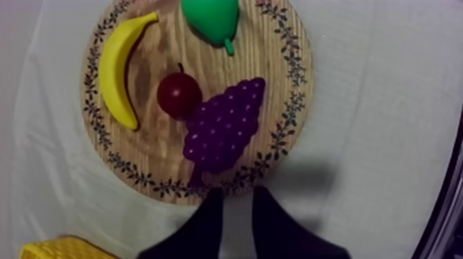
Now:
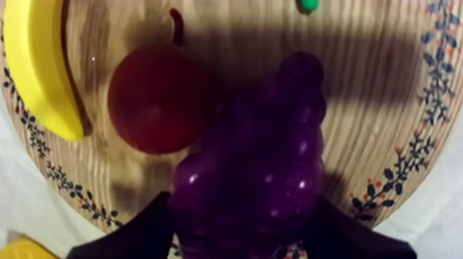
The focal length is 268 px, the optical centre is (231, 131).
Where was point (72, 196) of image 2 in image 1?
[123, 171]
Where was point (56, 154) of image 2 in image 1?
[116, 145]
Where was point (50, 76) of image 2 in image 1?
[123, 94]
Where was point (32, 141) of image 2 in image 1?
[100, 140]
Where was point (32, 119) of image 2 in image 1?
[102, 126]
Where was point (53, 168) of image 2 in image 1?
[112, 155]
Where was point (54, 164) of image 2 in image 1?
[113, 152]
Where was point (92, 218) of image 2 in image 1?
[134, 184]
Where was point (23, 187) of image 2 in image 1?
[83, 183]
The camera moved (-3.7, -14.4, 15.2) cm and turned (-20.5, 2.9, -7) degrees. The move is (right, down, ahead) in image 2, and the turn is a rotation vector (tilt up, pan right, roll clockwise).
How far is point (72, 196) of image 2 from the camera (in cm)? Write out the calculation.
In image 1: (123, 171)
Lens distortion: too large to triangulate
Estimated depth ~ 18.9 cm
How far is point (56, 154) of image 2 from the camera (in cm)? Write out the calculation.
In image 1: (116, 145)
Lens distortion: too large to triangulate
Estimated depth ~ 17.7 cm
